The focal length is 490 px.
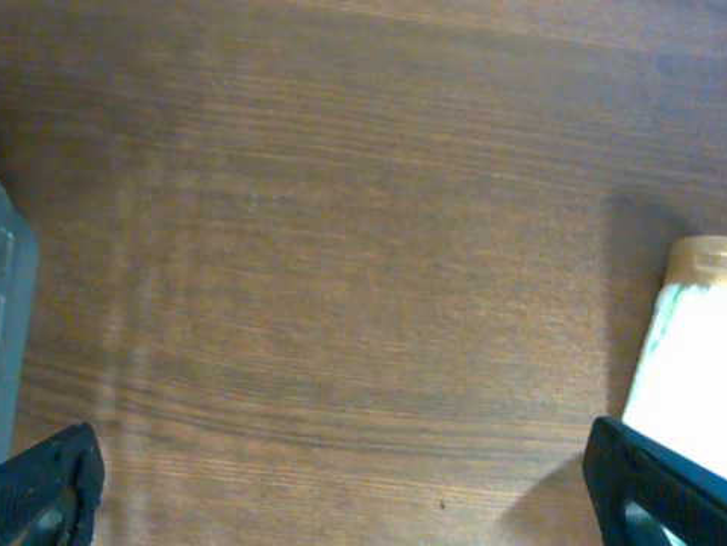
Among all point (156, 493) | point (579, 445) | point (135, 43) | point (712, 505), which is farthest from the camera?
point (135, 43)

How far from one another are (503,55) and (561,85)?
0.04m

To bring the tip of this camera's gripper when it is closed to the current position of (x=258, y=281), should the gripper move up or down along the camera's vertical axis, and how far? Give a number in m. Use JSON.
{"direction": "up", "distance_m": 0.029}

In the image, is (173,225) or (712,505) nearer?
(712,505)

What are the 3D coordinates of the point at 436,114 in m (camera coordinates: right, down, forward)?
(0.046, -0.101, 0.315)

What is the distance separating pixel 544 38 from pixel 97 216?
30.8cm

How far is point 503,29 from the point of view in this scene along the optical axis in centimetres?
33.1

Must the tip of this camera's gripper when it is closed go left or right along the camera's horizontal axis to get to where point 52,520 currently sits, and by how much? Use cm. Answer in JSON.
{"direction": "left", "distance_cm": 4.9}

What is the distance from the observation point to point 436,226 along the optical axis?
30.0 cm

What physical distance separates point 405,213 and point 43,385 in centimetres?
22.8

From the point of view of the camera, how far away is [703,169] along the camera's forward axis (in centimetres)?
32.2

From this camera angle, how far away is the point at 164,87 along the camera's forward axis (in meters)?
0.30

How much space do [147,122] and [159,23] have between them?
0.229ft

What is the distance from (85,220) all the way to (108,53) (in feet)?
0.36

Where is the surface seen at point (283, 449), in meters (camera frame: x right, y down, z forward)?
(-0.044, 0.097, 0.268)

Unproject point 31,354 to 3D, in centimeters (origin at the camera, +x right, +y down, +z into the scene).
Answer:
(-18.6, 4.5, 26.7)

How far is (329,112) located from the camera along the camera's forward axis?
30.9 cm

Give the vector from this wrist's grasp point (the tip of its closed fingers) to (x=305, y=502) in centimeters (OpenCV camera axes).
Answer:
(-2.7, 9.0, 16.9)

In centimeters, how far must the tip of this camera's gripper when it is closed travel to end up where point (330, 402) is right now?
18.5

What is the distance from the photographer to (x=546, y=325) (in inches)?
11.55

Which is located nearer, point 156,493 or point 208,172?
point 156,493

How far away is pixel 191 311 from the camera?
27.9cm

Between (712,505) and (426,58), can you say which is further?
(426,58)

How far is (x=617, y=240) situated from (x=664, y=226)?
3.3 cm

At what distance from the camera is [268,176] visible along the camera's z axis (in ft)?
0.98

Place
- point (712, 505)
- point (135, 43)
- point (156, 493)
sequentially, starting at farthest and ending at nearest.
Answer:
point (135, 43) > point (156, 493) > point (712, 505)

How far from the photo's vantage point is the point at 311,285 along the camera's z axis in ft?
0.94
